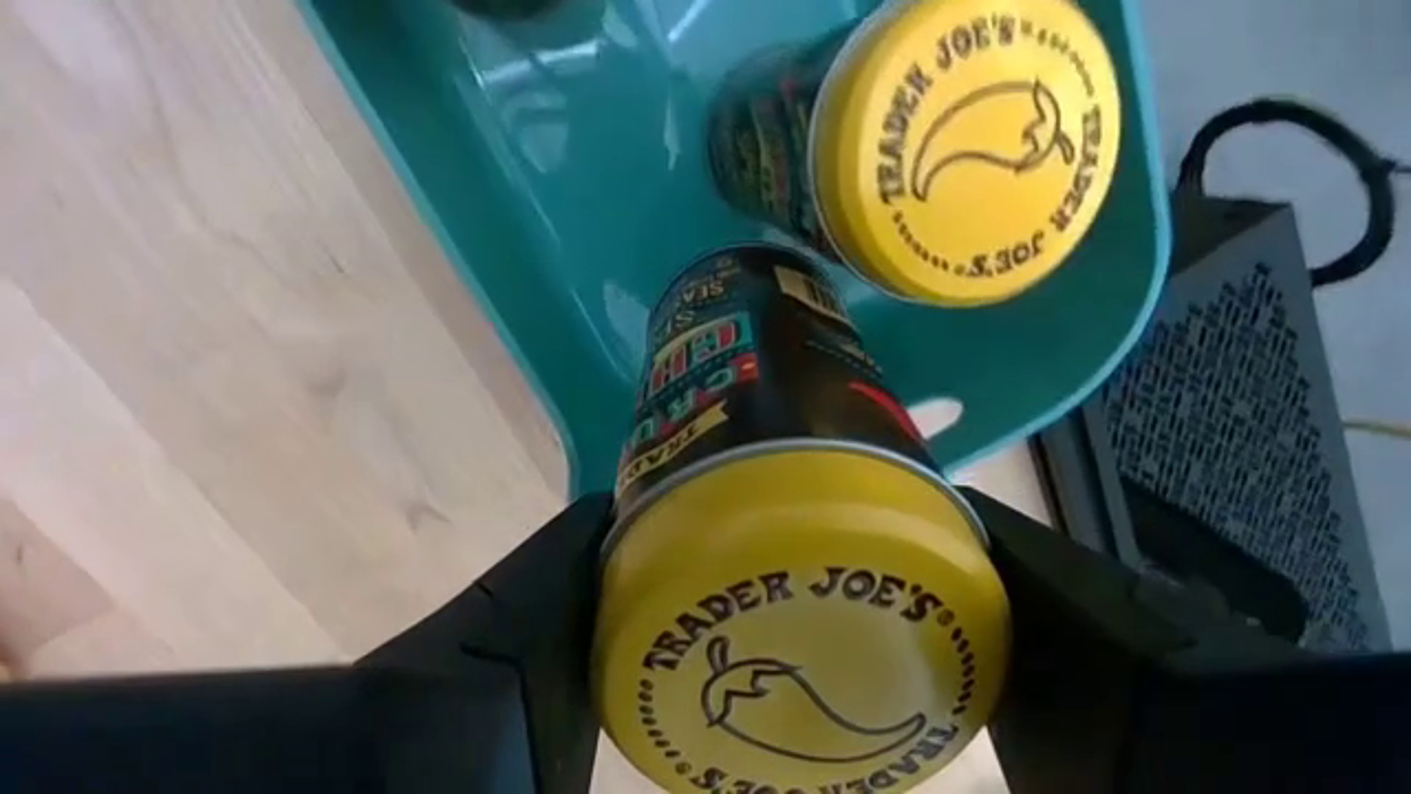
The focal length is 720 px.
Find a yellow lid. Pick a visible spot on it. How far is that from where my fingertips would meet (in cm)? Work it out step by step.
Where the fingertips would meet: at (780, 522), depth ≈ 10.9 cm
Yellow lid: at (966, 120), depth ≈ 10.3 cm
Forward = object depth − fingertip depth = 10.3 − 10.9 = -0.6 cm
Right of the fingertips ≈ 2.7 cm
Down from the fingertips ≈ -5.9 cm
Straight-line distance = √(forward² + right² + down²) = √((-0.6)² + 2.7² + (-5.9)²) = 6.5 cm
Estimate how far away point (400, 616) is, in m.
0.247
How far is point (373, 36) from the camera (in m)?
0.158
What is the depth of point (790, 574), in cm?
7.2
